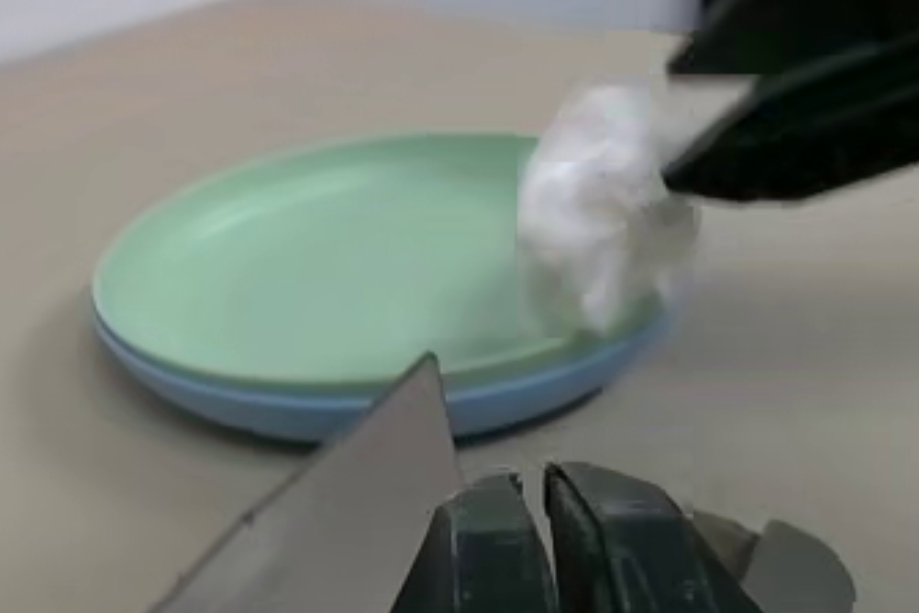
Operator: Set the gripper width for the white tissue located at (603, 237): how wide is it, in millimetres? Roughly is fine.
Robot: 42 millimeters.
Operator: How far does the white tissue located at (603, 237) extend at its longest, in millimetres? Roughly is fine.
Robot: 59 millimeters.
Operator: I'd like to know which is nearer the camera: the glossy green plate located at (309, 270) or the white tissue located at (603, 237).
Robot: The white tissue.
